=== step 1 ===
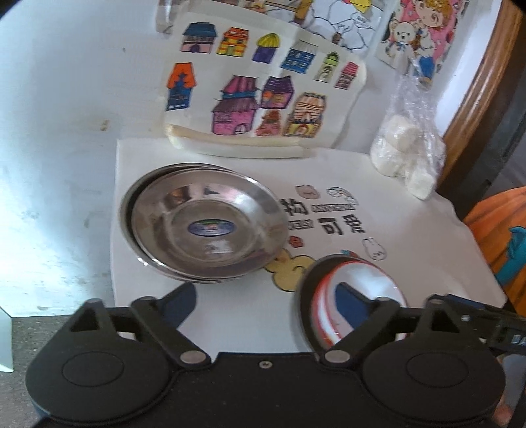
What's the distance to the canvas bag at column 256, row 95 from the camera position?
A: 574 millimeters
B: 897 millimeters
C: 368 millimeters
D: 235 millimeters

C

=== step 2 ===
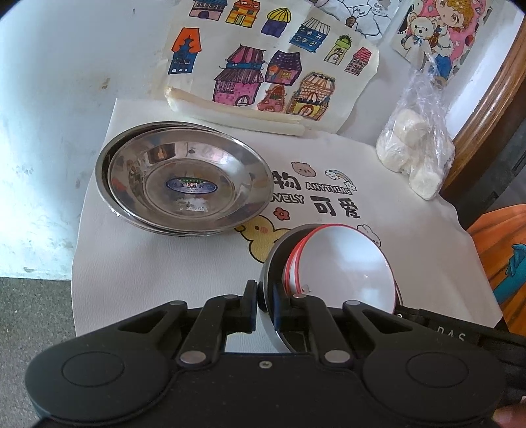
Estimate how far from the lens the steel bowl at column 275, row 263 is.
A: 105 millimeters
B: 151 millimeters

B

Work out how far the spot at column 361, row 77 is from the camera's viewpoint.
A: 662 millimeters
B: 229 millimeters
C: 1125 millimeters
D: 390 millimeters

D

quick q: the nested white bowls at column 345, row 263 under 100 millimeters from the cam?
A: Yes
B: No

B

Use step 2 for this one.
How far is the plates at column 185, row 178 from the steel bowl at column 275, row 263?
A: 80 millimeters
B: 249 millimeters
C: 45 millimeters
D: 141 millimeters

D

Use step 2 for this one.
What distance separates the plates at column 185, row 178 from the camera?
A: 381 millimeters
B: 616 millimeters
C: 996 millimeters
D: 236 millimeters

D

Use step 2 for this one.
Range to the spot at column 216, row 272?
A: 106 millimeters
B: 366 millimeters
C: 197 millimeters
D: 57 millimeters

C

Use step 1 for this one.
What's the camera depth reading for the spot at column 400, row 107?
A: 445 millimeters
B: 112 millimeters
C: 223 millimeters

A

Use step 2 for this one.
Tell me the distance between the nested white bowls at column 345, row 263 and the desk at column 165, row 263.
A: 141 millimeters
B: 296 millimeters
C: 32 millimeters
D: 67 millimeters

A

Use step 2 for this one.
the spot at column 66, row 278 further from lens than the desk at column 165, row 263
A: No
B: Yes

B

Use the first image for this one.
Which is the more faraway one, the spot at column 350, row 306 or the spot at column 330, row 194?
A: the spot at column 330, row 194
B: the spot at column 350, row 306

A

